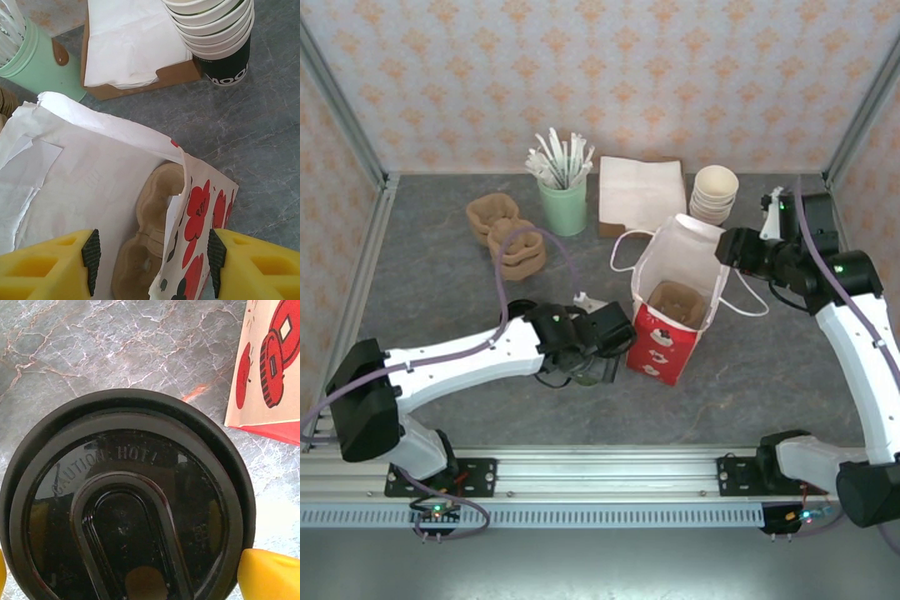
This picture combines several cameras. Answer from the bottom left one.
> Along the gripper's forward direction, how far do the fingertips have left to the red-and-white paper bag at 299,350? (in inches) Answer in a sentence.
The approach depth from the fingertips to the red-and-white paper bag at 299,350 is about 2 in.
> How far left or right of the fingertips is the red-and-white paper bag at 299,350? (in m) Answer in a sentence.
For the fingers to line up with the red-and-white paper bag at 299,350, the hand should shift 0.07 m to the right.
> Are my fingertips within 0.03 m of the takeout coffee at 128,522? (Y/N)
Y
